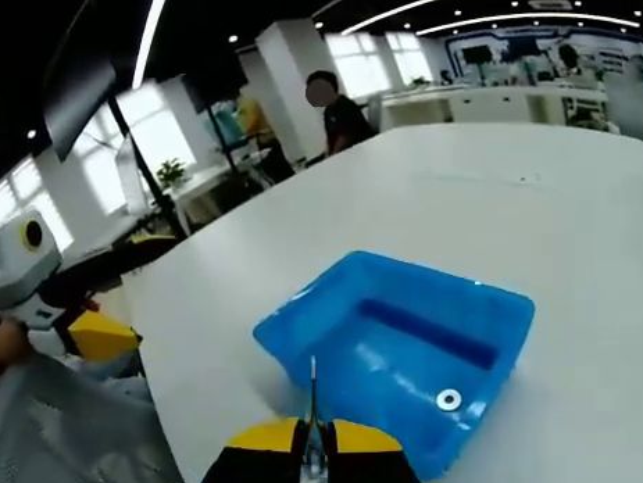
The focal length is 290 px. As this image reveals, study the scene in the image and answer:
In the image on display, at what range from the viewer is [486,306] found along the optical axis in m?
0.169

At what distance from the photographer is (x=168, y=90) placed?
3.478 meters

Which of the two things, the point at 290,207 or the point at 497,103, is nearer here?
the point at 290,207

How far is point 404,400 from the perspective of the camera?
17.1cm

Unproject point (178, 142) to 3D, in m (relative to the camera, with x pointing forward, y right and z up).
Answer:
(3.704, -2.021, 1.483)

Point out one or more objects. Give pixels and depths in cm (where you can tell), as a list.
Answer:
- thin tweezers (313, 400)
- container (399, 337): 22.2 cm

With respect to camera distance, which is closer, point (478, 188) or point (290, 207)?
point (478, 188)

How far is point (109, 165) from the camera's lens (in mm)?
3162

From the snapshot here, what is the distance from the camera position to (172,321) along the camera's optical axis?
37.4cm

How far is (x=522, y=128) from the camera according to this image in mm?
694

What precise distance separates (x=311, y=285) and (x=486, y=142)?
2.165 ft

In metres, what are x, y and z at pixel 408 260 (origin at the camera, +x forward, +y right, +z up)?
(0.318, 0.098, -0.020)

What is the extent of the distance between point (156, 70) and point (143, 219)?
399.9 cm

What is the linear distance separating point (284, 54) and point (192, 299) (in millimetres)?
3872

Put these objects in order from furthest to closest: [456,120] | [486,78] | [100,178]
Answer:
[486,78]
[100,178]
[456,120]

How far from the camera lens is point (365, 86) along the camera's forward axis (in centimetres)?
483.9

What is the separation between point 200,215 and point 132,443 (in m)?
2.826

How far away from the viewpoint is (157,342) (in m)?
0.339
